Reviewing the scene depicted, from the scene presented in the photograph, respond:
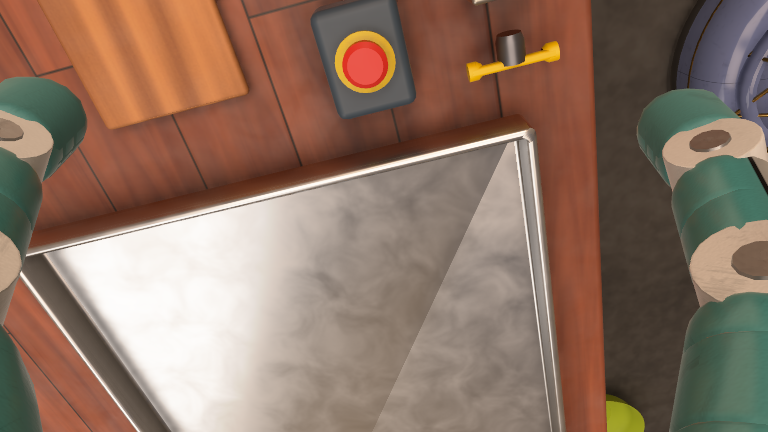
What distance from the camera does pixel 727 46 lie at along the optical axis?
1062 millimetres

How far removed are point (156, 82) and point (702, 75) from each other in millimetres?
1162

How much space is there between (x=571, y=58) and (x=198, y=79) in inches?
13.13

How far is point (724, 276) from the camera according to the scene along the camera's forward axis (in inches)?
2.69

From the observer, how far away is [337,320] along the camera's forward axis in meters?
0.58

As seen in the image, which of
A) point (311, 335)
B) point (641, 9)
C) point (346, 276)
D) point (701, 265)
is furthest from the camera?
point (641, 9)

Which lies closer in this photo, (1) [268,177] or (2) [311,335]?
(1) [268,177]

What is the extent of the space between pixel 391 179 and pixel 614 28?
3.262 ft

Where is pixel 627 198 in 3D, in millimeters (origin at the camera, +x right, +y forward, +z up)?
(703, 1437, 51)

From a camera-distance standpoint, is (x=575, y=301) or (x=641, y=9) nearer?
(x=575, y=301)

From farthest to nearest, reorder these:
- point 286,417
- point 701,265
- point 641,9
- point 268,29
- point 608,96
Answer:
point 608,96, point 641,9, point 286,417, point 268,29, point 701,265

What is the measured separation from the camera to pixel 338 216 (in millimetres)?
509

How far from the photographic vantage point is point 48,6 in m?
0.41

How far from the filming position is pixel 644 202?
144.5cm

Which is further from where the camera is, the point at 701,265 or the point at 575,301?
the point at 575,301

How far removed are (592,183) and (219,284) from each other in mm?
411

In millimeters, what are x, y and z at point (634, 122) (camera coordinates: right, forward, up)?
(667, 1324, 249)

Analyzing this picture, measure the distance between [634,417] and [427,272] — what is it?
1.69 metres

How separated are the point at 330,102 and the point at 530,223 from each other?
9.18 inches

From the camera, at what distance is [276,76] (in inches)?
17.69

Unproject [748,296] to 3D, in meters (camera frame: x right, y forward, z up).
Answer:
(0.047, 0.064, -0.010)

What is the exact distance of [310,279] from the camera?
0.55 m

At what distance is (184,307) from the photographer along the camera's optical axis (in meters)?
0.56
